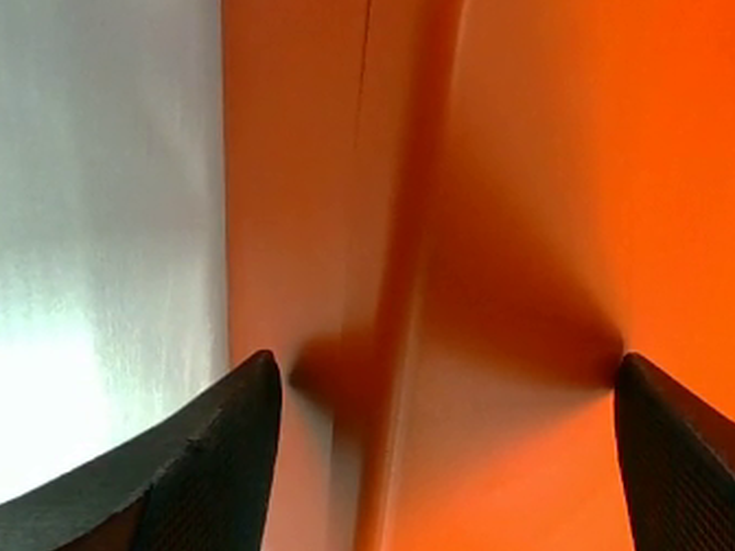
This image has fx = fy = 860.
Distance from camera to the surface at (97, 1): does it exceed 25cm? Write 1 for yes and 0 for no. -> 0
For this image, determine the depth of the surface at (388, 438). Use a full sentence. -> The camera depth at the surface at (388, 438) is 12cm.
I want to know how far the surface at (526, 86) is from the camera. Use a full sentence. -> The depth of the surface at (526, 86) is 10cm.
